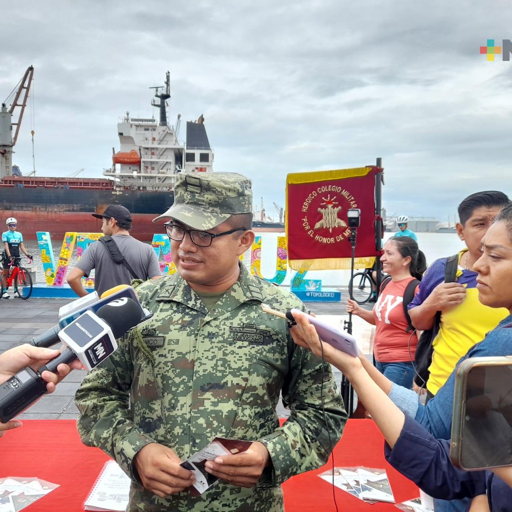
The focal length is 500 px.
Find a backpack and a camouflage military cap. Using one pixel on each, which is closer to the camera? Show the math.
Backpack: pixel (432, 332), depth: about 141.8 cm
Camouflage military cap: pixel (209, 198), depth: about 91.0 cm
Comparison: 91.0 < 141.8
Closer to the camera: camouflage military cap
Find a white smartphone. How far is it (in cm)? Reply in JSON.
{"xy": [322, 331], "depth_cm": 77.8}
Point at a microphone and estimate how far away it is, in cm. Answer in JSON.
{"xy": [78, 346], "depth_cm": 68.0}
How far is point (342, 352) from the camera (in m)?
0.770
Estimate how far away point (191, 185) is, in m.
0.921
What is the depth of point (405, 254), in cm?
190.9
